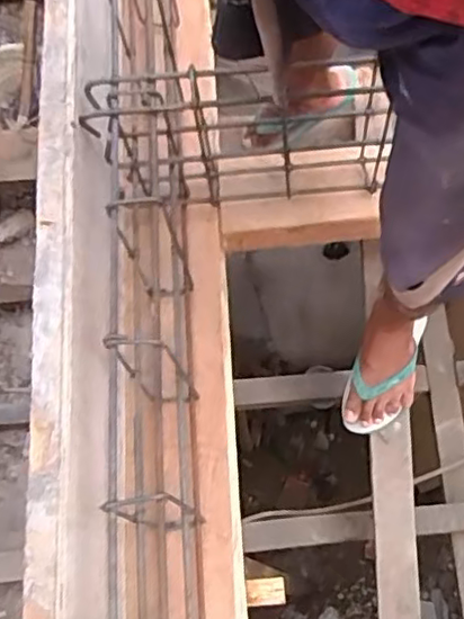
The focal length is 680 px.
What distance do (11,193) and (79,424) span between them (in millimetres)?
967

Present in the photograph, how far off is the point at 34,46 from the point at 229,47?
977 mm

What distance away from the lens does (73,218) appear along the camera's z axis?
2.916ft

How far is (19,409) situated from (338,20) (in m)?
1.12

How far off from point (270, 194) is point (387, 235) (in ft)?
1.40

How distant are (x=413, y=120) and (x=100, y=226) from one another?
490mm

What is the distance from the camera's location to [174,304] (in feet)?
3.46

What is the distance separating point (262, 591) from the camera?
0.96 metres

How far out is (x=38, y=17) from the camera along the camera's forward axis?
5.394 ft

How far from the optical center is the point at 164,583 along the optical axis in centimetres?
82.7

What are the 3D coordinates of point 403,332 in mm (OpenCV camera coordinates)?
(298, 41, 1148)

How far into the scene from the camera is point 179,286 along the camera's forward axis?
3.519 ft

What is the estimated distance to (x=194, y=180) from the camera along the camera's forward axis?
45.38 inches

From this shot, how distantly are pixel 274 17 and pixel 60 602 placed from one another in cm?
64.4

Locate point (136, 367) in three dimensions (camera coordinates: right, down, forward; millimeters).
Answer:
(-125, 81, 932)

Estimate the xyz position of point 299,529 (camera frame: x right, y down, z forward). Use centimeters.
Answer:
(12.5, 41.1, 121.8)

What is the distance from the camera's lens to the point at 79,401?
2.655 ft

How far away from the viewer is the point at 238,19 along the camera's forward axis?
767 mm
